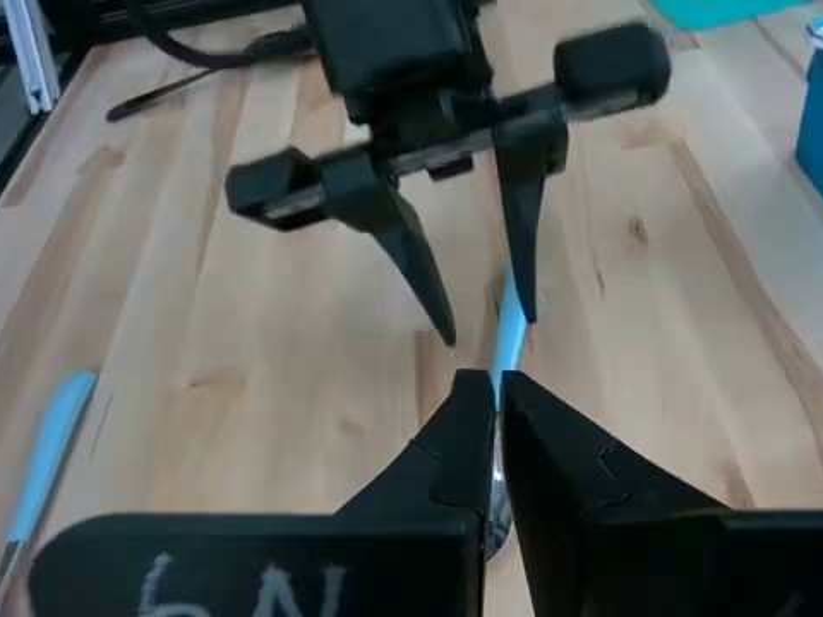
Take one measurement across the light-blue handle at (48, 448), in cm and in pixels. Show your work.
Physical size ≈ 8.5 cm
Edges: (11, 541), (79, 373)
Size in the image = sqrt((79 - 11)^2 + (541 - 373)^2) = 181 px
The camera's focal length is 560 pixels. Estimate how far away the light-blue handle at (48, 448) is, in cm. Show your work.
Depth = focal length * physical size / size in the image = 560 * 8.5 / 181 = 26.3 cm
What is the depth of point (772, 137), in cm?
33.1
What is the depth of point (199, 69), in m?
0.499
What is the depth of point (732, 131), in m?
0.341
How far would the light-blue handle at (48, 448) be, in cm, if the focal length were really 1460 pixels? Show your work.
Depth = focal length * physical size / size in the image = 1460 * 8.5 / 181 = 68.6 cm
